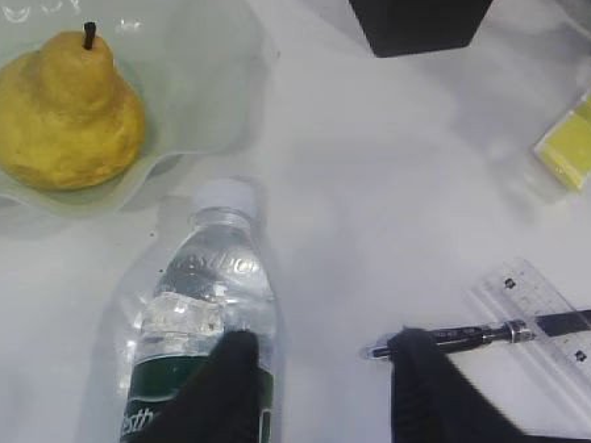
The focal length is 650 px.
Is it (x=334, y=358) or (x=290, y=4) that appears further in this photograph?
(x=290, y=4)

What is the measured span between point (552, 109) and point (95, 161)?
297 mm

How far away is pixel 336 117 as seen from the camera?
1.306 ft

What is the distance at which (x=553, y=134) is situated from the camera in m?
0.384

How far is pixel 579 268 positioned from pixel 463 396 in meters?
0.312

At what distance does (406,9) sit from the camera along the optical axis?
396 mm

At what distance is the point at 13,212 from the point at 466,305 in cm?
24.0

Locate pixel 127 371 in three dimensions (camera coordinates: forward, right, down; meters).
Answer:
(0.304, -0.078, 0.069)

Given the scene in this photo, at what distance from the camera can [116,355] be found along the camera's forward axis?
0.307 m

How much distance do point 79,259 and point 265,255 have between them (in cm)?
9.3

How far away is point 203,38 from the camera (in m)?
0.374

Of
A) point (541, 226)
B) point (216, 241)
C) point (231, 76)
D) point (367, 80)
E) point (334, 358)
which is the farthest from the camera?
point (367, 80)

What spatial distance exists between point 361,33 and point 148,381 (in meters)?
0.282

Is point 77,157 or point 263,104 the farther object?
point 263,104

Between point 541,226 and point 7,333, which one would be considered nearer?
point 7,333

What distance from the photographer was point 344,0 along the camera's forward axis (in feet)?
1.475

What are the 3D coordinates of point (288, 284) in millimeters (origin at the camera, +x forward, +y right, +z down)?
(338, -3, 33)

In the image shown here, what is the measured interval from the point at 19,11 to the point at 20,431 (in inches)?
9.42

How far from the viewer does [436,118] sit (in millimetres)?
411

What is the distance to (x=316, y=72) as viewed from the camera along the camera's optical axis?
16.28 inches

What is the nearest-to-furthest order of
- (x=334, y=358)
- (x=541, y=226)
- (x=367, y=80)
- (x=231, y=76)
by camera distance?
1. (x=334, y=358)
2. (x=231, y=76)
3. (x=541, y=226)
4. (x=367, y=80)

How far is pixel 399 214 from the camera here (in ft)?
1.214

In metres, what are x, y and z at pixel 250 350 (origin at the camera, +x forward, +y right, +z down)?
(0.108, -0.007, 0.021)
